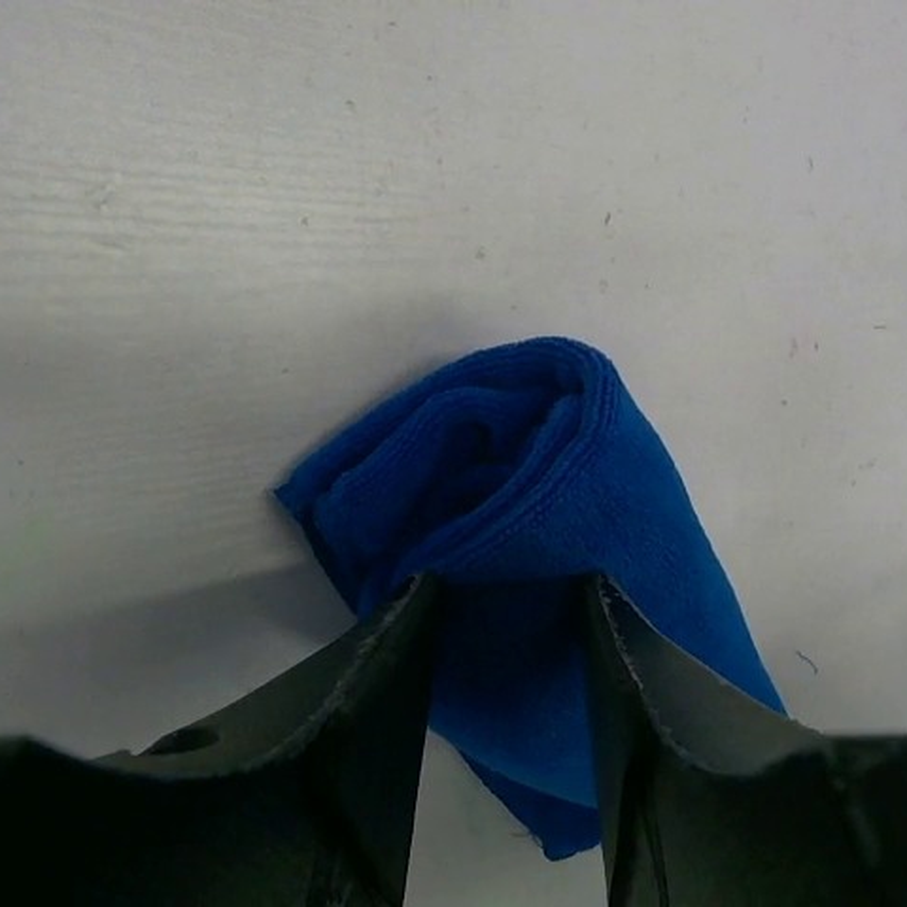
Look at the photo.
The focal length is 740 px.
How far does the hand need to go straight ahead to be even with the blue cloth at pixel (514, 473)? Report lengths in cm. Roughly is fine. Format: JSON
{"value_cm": 1}

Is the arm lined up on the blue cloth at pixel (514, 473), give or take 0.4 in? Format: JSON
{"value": false}

